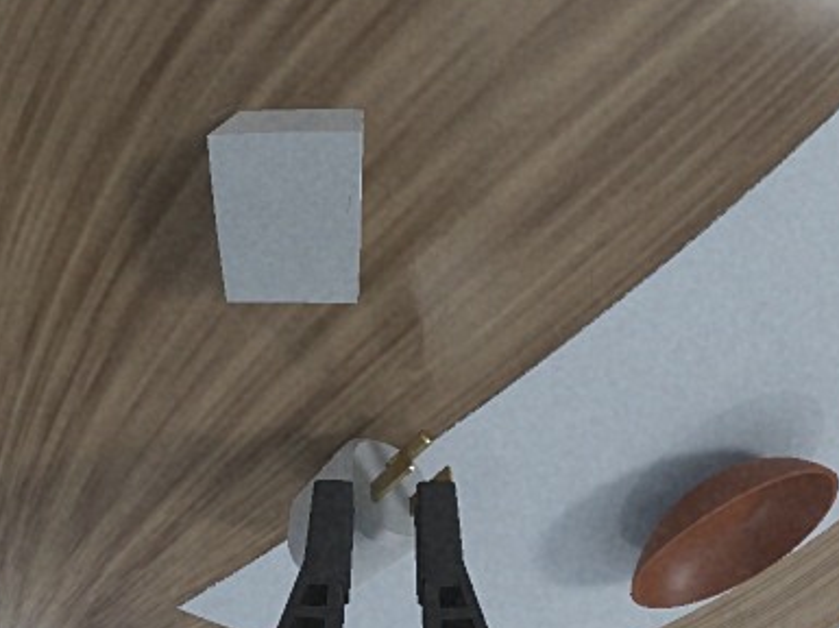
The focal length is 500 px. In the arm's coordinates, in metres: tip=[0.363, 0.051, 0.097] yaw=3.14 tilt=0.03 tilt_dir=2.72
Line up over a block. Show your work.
Block: pixel (288, 203)
Spot straight below the gripper: (382, 401)
Offset right in the image ≈ -0.017 m
Offset up in the image ≈ 0.067 m
Image right, in the arm's axes = (cos(yaw), sin(yaw)) = (cos(3.14), sin(3.14)) = (-1.000, 0.002)
Image up, in the arm's axes = (-sin(yaw), cos(yaw)) = (-0.002, -1.000)
Move = offset right × image right + offset up × image up = -0.017 × (-1.000, 0.002) + 0.067 × (-0.002, -1.000) = (0.017, -0.067) m
Goal = tip + move = (0.363, 0.051) + (0.017, -0.067) = (0.380, -0.016) m
Length of the move = √(0.017² + (-0.067)²) = 0.069 m
Lined up to begin with (within 0.02 m)? 0.069 ≥ 0.02, so no
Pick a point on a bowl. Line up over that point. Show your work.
Bowl: pixel (733, 530)
Spot straight below the gripper: (382, 401)
Offset right in the image ≈ 0.171 m
Offset up in the image ≈ -0.088 m
Image right, in the arm's axes = (cos(yaw), sin(yaw)) = (cos(3.14), sin(3.14)) = (-1.000, 0.002)
Image up, in the arm's axes = (-sin(yaw), cos(yaw)) = (-0.002, -1.000)
Move = offset right × image right + offset up × image up = 0.171 × (-1.000, 0.002) + (-0.088) × (-0.002, -1.000) = (-0.171, 0.088) m
Goal = tip + move = (0.363, 0.051) + (-0.171, 0.088) = (0.192, 0.139) m
Length of the move = √((-0.171)² + 0.088²) = 0.192 m
Lined up to begin with (within 0.02 m)? 0.192 ≥ 0.02, so no
